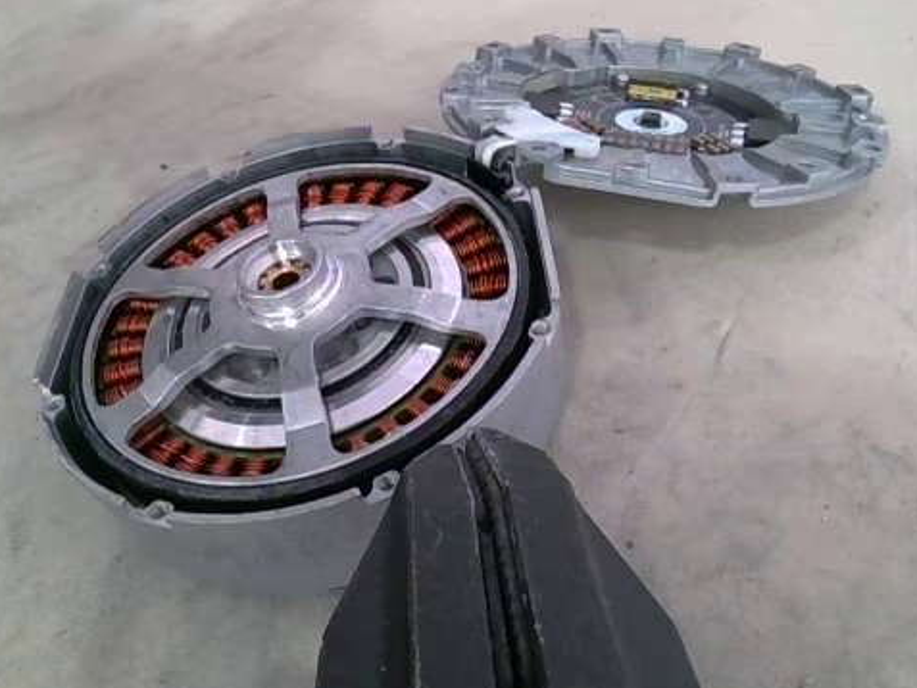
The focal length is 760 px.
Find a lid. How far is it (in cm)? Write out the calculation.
Location: (664, 120)
Edges: (441, 93), (888, 144)
Span in pixels = sqrt((888 - 441)^2 + (144 - 93)^2) = 450 px
Physical span ≈ 9.6 cm
Distance = focal length * physical span / span in pixels = 760 * 9.6 / 450 = 16.2 cm
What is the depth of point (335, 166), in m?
0.164
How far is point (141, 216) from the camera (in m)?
0.161
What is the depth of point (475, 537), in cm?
7.1
